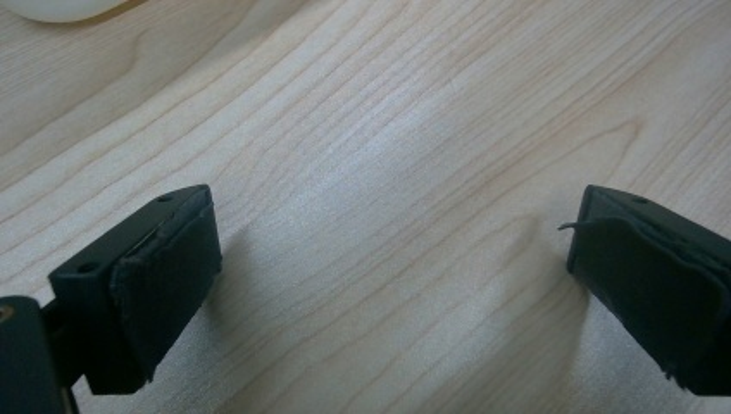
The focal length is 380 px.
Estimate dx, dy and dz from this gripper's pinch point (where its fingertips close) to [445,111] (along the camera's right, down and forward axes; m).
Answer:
(0.015, -0.032, 0.004)

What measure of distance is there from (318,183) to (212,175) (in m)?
0.031

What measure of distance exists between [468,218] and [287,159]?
54mm

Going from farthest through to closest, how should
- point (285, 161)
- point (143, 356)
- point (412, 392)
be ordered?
point (285, 161) → point (412, 392) → point (143, 356)

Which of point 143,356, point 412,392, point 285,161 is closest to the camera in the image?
point 143,356

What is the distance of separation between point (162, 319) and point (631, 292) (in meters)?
0.085

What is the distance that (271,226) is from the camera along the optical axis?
0.101 meters

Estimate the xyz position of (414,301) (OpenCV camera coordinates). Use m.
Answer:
(0.012, 0.023, 0.094)

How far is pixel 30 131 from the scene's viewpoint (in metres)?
0.112

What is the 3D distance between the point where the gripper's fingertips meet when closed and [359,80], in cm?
4.5

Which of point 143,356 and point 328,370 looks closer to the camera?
point 143,356

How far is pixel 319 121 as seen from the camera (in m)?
0.114

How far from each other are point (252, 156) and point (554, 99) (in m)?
0.095

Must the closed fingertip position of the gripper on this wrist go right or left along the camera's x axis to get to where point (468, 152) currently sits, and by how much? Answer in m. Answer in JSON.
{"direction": "right", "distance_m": 0.020}

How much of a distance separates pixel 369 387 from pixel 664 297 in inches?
2.38

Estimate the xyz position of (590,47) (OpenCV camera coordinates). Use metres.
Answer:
(0.076, -0.054, 0.126)

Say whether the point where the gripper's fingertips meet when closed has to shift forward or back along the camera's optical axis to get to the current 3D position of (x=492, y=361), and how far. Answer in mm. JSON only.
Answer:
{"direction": "back", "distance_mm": 23}

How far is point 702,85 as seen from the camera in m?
0.120

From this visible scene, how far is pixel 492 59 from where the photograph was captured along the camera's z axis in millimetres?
124

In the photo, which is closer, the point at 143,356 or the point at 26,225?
the point at 143,356

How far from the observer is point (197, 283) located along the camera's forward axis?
78mm

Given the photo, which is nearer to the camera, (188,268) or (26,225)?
(188,268)

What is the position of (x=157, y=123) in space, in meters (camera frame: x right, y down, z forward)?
(-0.064, -0.026, 0.114)

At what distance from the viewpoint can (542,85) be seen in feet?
0.393

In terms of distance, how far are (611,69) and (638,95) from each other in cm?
1.2

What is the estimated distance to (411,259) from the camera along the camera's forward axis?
98 mm

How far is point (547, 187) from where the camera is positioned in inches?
4.16
